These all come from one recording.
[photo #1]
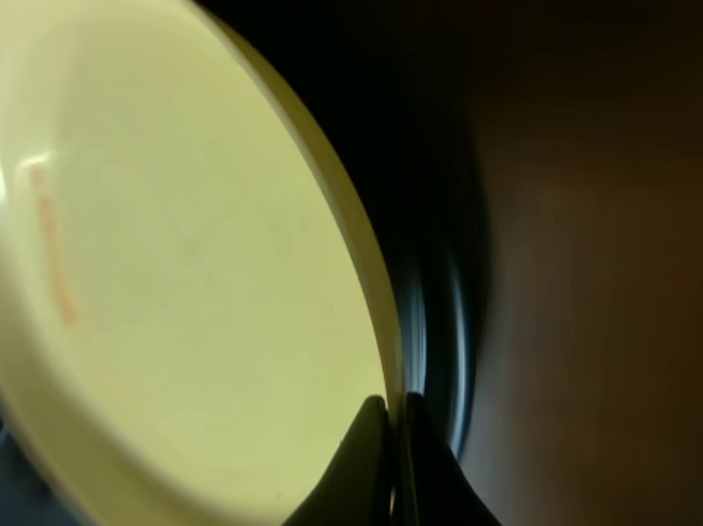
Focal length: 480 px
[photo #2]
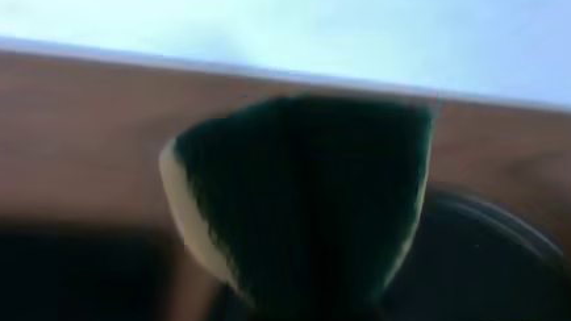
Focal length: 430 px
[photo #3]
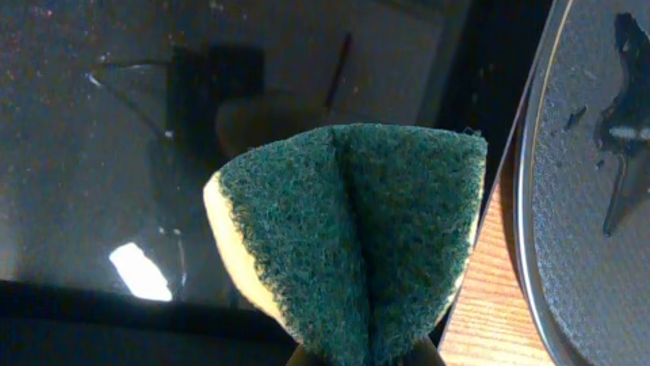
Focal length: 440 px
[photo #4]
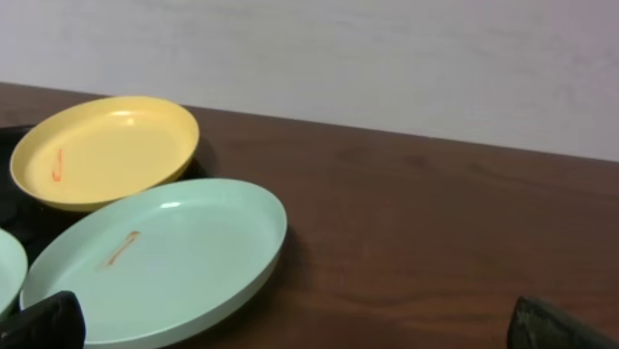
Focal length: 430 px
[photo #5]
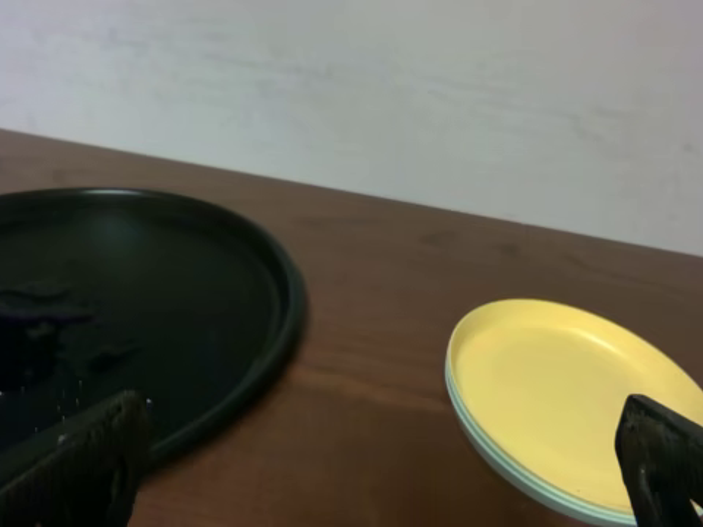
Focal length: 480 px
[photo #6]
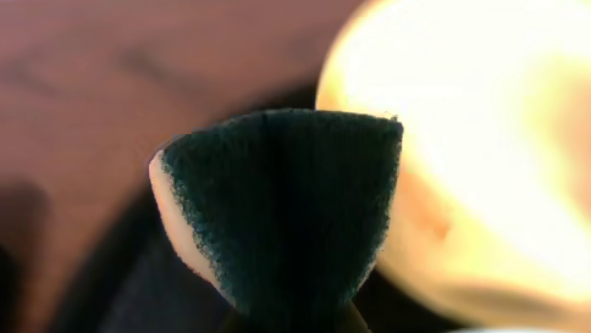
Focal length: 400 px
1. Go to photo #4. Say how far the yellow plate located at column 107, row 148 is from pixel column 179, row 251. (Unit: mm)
The straight-line distance between the yellow plate located at column 107, row 148 and pixel column 179, row 251 is 183 millimeters.
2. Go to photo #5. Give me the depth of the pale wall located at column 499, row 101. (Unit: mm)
The distance from the camera to the pale wall located at column 499, row 101 is 530 millimeters.
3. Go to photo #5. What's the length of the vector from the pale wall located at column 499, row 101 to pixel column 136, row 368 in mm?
The distance separating the pale wall located at column 499, row 101 and pixel column 136, row 368 is roughly 452 millimeters.
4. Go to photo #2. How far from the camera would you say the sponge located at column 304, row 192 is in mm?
The estimated depth of the sponge located at column 304, row 192 from the camera is 83 millimeters.
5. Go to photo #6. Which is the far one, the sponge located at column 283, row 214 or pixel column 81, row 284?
Of the sponge located at column 283, row 214 and pixel column 81, row 284, the more distant from the viewpoint is pixel column 81, row 284.
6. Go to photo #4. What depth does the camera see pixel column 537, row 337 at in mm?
Measured from the camera, pixel column 537, row 337 is 87 millimeters away.
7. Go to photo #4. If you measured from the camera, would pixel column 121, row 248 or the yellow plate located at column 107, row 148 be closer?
From the camera's viewpoint, the closer of pixel column 121, row 248 and the yellow plate located at column 107, row 148 is pixel column 121, row 248.
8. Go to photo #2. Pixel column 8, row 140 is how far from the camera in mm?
Pixel column 8, row 140 has a depth from the camera of 418 millimeters.
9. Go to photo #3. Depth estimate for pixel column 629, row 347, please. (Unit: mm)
The range from the camera to pixel column 629, row 347 is 241 millimeters.
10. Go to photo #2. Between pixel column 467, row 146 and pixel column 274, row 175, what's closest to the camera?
In the depth comparison of pixel column 467, row 146 and pixel column 274, row 175, the closer one is pixel column 274, row 175.
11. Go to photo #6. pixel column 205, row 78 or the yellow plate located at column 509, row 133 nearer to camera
In the depth comparison of pixel column 205, row 78 and the yellow plate located at column 509, row 133, the closer one is the yellow plate located at column 509, row 133.
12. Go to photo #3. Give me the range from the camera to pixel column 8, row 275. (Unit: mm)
Along the camera's viewing axis, pixel column 8, row 275 is 163 millimeters out.
